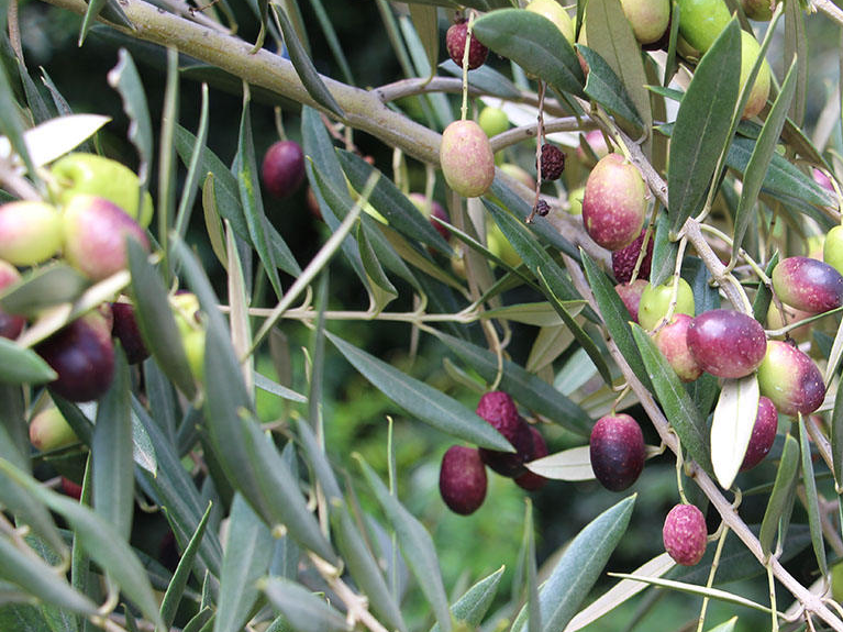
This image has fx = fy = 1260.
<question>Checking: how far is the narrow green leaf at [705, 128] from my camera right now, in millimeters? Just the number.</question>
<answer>288</answer>
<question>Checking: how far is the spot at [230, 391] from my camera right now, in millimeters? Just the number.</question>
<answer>215</answer>
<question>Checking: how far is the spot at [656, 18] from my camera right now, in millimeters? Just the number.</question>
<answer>313</answer>
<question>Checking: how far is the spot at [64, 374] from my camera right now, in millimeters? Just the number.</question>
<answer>221</answer>
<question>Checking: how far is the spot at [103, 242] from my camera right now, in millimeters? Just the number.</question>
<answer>214</answer>
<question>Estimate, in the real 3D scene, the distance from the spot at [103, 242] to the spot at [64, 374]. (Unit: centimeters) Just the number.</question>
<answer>2.5</answer>
